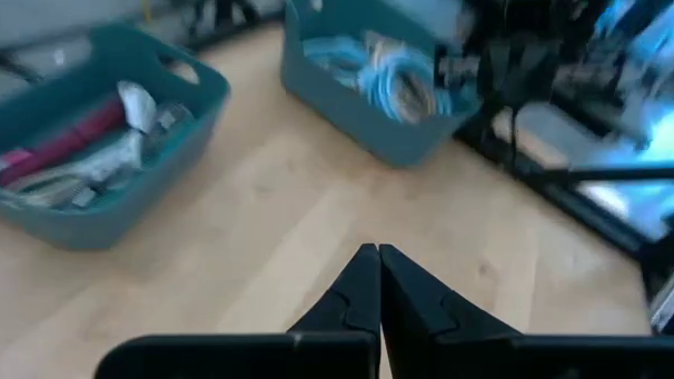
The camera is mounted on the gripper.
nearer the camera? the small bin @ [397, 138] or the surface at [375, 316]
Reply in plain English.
Between the small bin @ [397, 138] and the surface at [375, 316], the lens is nearest to the surface at [375, 316].
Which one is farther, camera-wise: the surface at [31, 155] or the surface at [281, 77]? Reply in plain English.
In terms of distance to the camera, between the surface at [31, 155] and the surface at [281, 77] the larger belongs to the surface at [281, 77].
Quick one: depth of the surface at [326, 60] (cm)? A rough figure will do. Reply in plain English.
The distance from the camera to the surface at [326, 60] is 55 centimetres.
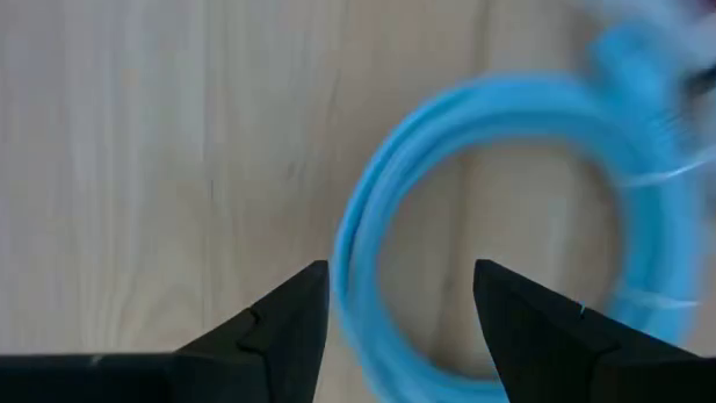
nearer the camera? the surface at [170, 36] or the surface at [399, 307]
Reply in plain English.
Between the surface at [170, 36] and the surface at [399, 307], the lens is nearest to the surface at [170, 36].
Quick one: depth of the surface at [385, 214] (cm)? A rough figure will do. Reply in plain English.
The distance from the camera to the surface at [385, 214] is 13 centimetres.
